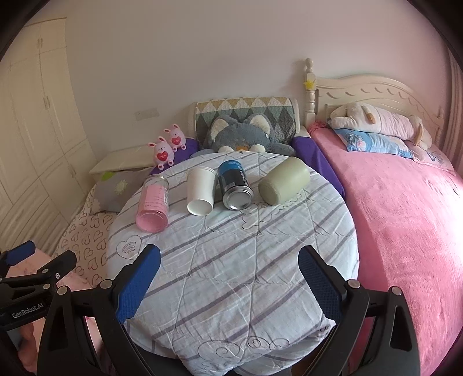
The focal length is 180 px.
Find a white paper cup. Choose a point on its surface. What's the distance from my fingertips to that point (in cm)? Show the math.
Where the fingertips would meet: at (229, 247), depth: about 12.9 cm
White paper cup: at (200, 191), depth: about 35.6 cm
Forward = object depth - fingertip depth = 35.6 - 12.9 = 22.7 cm
Right of the fingertips: about -5.7 cm
Down from the fingertips: about -5.1 cm
Total distance = sqrt(forward^2 + right^2 + down^2) = sqrt(22.7^2 + (-5.7)^2 + (-5.1)^2) = 24.0 cm
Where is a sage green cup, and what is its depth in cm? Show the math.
Location: (283, 180)
Opposite edges: (273, 168), (295, 196)
Size in the image = sqrt((295 - 273)^2 + (196 - 168)^2) = 36 px
True size: about 7.3 cm
Distance from the camera = focal length * true size / size in the image = 180 * 7.3 / 36 = 36.5 cm
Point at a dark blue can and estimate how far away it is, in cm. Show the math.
Location: (234, 184)
Opposite edges: (220, 188), (247, 181)
Size in the image = sqrt((247 - 220)^2 + (188 - 181)^2) = 28 px
True size: about 5.6 cm
Distance from the camera = focal length * true size / size in the image = 180 * 5.6 / 28 = 36.0 cm
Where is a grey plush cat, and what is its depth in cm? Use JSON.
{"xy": [243, 135], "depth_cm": 97.7}
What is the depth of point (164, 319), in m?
0.208
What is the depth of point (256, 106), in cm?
103.6
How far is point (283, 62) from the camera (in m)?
0.921
